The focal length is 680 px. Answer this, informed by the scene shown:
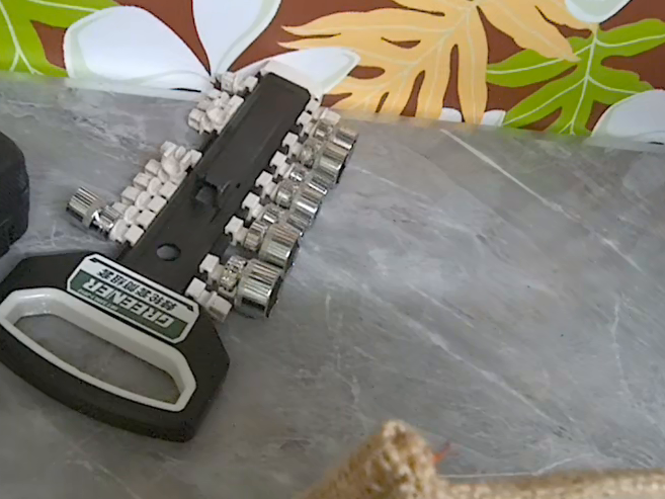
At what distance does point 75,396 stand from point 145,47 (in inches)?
11.31

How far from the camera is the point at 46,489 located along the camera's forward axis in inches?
12.45

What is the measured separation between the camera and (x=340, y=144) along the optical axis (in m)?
0.524

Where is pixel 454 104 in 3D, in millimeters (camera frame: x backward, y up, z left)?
(-654, 119, -111)

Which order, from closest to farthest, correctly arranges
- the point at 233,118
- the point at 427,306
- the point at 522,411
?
the point at 522,411 → the point at 427,306 → the point at 233,118

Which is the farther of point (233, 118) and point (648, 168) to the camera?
point (648, 168)

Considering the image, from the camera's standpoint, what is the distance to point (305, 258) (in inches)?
18.38

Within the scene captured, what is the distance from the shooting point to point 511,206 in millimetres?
578

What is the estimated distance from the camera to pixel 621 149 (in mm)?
692

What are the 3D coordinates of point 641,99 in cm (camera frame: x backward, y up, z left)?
(-70.8, 13.3, -30.5)

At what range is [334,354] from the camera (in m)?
0.423

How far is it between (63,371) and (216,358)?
0.080 m

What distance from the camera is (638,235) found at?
2.005 ft

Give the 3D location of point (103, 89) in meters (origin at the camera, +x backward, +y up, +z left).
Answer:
(-0.506, 0.104, 0.165)

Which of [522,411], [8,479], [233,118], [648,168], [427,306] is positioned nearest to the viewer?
[8,479]

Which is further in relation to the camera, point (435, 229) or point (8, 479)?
point (435, 229)

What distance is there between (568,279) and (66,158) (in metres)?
0.378

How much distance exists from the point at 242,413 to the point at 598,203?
397mm

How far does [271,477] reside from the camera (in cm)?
35.7

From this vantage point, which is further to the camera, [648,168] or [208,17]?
[648,168]

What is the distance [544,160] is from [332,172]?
0.235m

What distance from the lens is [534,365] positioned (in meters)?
0.472
